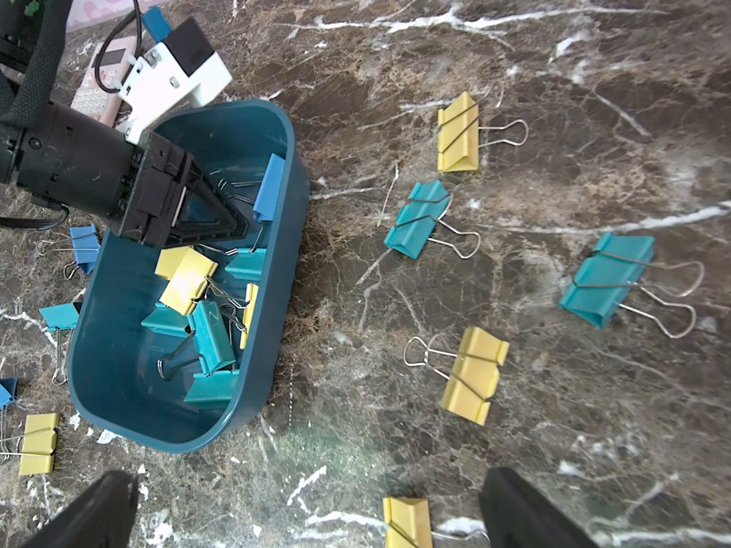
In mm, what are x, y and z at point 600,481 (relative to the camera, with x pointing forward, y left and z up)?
(224, -126, -107)

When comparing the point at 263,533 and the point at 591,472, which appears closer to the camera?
the point at 591,472

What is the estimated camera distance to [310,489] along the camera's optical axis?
0.249m

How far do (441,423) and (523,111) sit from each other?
21.9 centimetres

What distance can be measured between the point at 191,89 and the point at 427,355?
0.242 metres

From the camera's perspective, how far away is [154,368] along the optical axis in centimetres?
29.7

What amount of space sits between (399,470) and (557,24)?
32.8 cm

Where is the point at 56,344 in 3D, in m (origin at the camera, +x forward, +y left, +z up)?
(0.339, 0.334, -0.072)

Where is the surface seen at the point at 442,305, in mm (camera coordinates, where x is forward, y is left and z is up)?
(268, -51, -21)

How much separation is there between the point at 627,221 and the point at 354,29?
0.277 metres

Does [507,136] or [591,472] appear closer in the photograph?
[591,472]

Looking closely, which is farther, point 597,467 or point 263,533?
point 263,533

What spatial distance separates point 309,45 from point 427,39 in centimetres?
11.7

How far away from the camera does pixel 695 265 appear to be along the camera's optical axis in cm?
24.6

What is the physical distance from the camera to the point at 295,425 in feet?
0.866

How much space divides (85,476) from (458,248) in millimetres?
371

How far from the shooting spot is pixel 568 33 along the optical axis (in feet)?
1.008

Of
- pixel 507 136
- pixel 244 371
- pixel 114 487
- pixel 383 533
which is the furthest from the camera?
pixel 507 136

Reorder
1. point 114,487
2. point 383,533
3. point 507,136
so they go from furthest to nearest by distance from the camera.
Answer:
point 507,136 → point 383,533 → point 114,487

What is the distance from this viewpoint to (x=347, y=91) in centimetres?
34.2

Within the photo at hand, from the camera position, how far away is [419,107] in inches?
12.56

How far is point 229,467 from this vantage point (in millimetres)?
264

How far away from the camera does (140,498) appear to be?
0.892 feet
